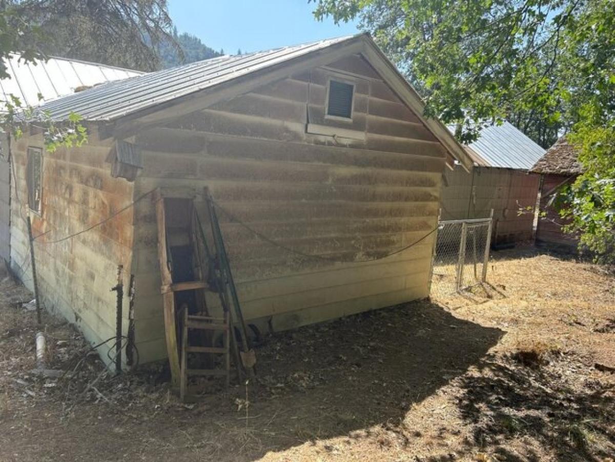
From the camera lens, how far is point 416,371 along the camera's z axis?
19.0 feet

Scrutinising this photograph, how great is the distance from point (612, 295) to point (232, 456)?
10.4 meters

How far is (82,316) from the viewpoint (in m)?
6.21

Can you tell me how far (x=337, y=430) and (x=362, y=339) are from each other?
8.18 feet

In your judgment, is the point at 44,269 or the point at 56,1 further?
the point at 56,1

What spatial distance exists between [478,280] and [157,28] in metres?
19.6

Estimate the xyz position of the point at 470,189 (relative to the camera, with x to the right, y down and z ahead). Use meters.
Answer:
(5.80, -1.47, 15.59)

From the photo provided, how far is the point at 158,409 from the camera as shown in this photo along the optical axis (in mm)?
4434

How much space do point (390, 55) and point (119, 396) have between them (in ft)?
80.5

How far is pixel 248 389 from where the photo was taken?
4.92 m

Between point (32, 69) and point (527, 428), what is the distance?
1456 centimetres

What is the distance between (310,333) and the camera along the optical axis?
666 cm

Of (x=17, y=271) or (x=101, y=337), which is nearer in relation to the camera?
(x=101, y=337)

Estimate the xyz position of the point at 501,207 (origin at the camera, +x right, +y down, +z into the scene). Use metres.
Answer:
(7.59, -0.91, 17.12)

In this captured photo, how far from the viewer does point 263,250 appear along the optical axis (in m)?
6.11

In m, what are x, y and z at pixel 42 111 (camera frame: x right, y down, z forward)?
(-3.08, -1.38, 5.08)

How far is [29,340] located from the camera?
6168 millimetres

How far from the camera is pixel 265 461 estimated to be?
3656 millimetres

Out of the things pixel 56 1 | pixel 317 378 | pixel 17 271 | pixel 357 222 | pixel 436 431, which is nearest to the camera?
pixel 436 431

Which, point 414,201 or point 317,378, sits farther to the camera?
point 414,201

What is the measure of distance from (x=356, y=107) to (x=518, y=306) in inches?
214

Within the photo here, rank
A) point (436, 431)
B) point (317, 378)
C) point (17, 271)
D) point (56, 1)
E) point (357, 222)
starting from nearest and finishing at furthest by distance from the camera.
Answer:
point (436, 431), point (317, 378), point (357, 222), point (17, 271), point (56, 1)

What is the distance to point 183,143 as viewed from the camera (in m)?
5.10
